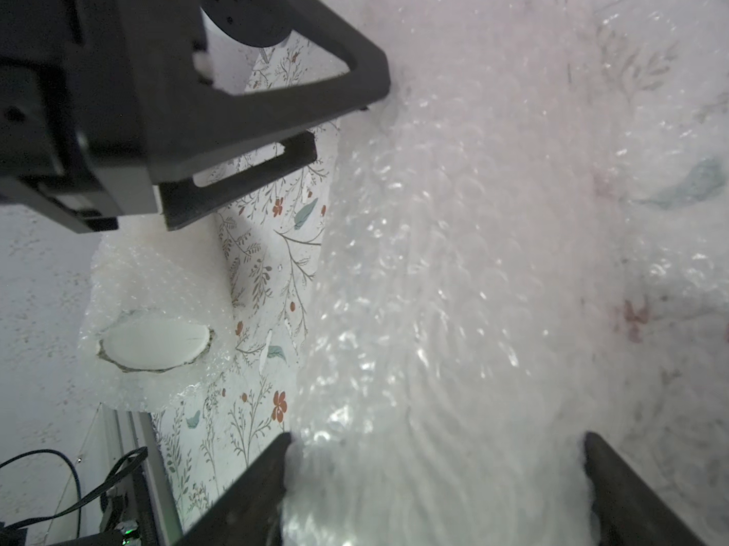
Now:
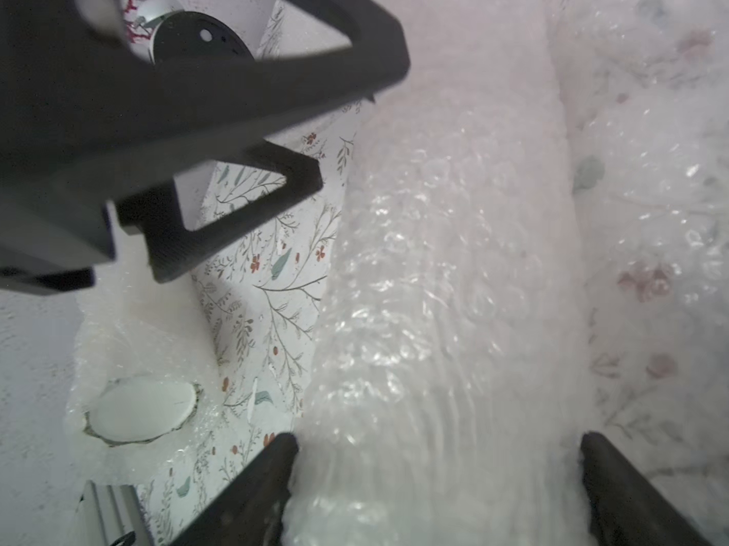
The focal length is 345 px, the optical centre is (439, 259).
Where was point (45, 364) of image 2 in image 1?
[68, 272]
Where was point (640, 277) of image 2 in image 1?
out of view
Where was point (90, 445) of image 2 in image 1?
[104, 368]
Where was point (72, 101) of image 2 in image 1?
moved
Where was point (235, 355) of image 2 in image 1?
[251, 301]
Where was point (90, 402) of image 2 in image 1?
[103, 331]
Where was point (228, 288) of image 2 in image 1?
[248, 228]
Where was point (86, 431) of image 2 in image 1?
[100, 355]
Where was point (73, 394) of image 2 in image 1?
[87, 318]
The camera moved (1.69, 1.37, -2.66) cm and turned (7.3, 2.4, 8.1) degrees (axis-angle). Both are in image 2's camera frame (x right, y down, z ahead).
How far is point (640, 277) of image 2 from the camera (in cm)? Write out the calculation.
In image 1: out of view, so can't triangulate
Depth by eye ≈ 13.1 cm
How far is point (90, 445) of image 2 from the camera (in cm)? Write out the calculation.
In image 1: (104, 368)
Lens distortion: small, but non-square pixels can throw off triangulation
Depth by eye ≈ 26.3 cm
